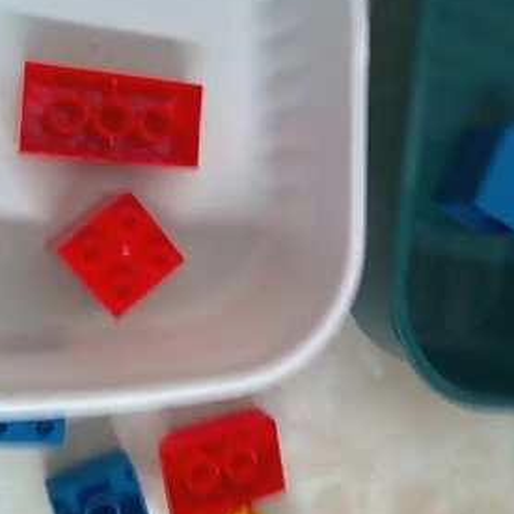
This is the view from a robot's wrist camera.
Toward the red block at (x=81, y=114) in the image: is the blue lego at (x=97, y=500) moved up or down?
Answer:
up
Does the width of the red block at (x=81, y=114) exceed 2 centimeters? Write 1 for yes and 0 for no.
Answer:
1
